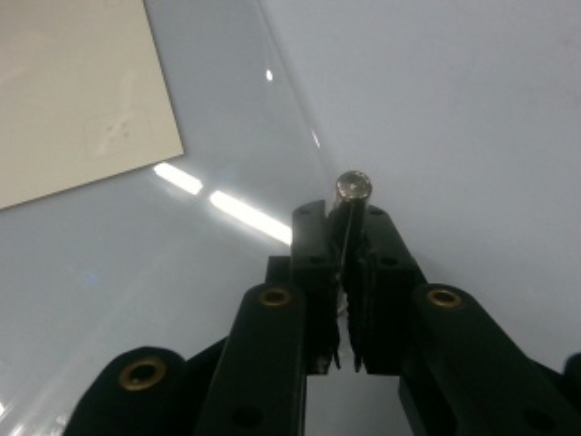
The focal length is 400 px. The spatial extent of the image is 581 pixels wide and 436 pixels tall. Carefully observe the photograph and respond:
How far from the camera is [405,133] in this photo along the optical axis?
0.534 ft

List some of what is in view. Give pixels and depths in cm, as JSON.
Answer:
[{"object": "round-headed metal pin", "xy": [353, 186], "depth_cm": 8.4}]

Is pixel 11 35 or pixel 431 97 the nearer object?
pixel 431 97

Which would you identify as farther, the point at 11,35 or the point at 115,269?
the point at 11,35

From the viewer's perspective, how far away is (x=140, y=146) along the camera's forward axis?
0.540 ft

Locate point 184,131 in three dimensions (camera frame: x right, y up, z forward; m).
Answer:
(-0.045, 0.037, 0.168)

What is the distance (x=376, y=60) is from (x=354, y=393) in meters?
0.146

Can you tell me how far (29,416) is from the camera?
0.384 feet

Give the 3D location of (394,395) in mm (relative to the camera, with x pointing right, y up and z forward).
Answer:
(31, -52, 115)

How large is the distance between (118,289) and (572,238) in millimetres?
159

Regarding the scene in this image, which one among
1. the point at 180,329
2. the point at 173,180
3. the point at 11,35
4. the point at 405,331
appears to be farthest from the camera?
the point at 11,35

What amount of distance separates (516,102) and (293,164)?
0.102 metres

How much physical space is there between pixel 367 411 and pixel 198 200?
93 millimetres

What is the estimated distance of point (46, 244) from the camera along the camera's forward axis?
0.475 feet

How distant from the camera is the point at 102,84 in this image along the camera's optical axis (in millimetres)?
184

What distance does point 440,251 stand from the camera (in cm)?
13.6

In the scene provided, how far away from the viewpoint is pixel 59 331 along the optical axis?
129 millimetres

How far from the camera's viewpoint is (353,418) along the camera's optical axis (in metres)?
0.112
